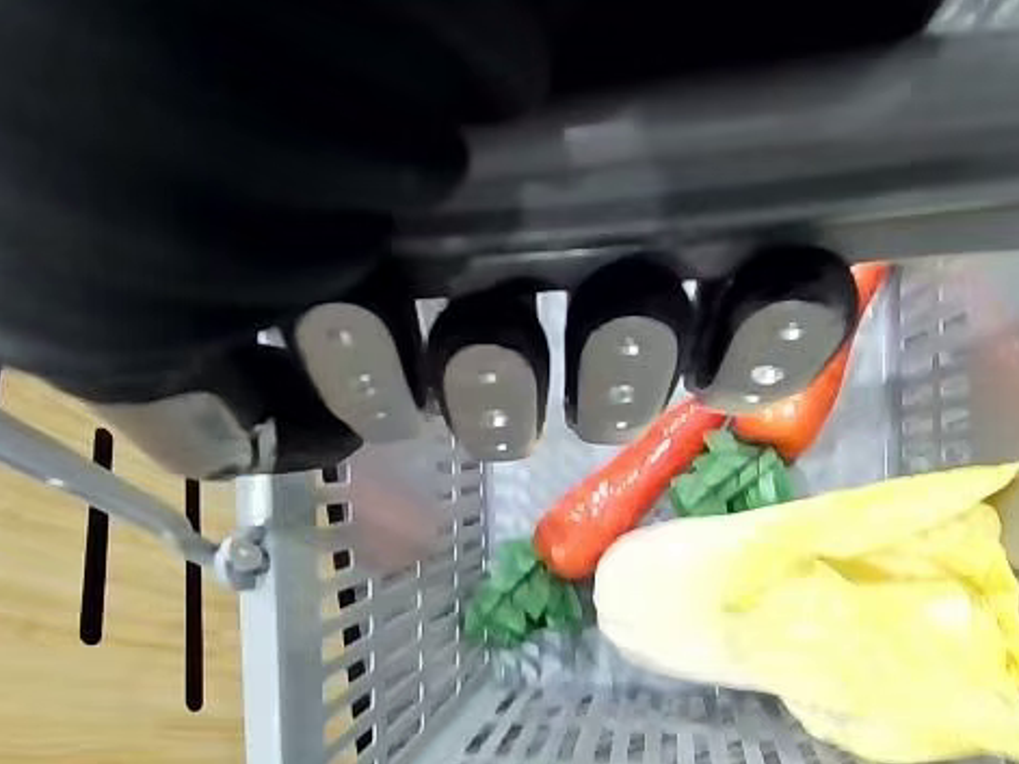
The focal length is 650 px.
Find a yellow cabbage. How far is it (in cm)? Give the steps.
Position in the image: (840, 611)
Opposite edges: (803, 501), (838, 747)
Apparent span = √((838 - 803)² + (747 - 501)²) = 248 px
Real span ≈ 9.9 cm
Distance from the camera = focal length · real span / apparent span = 650 · 9.9 / 248 = 25.9 cm
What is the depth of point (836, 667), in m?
0.253
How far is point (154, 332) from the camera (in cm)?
6.4
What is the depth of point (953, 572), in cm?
24.0
